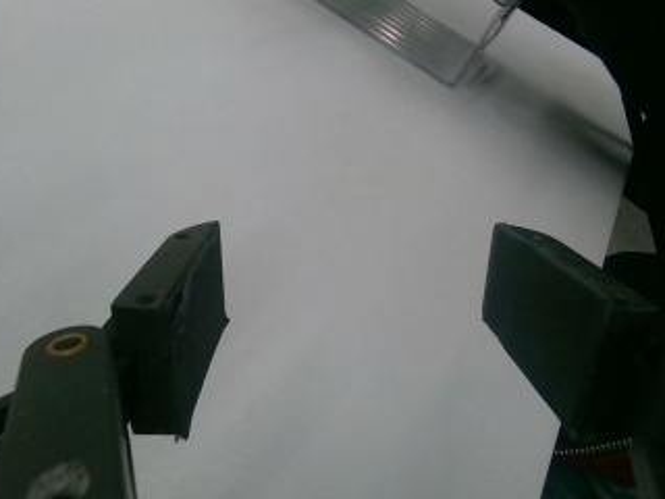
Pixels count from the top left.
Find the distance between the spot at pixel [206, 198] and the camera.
22.9 centimeters

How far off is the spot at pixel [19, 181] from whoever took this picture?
19.8 centimeters

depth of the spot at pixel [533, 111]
39.2 centimeters

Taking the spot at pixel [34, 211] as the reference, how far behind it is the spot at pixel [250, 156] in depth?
6.2 centimeters

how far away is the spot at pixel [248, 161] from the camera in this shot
25.3 centimeters

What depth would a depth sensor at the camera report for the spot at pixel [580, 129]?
40.1 centimeters

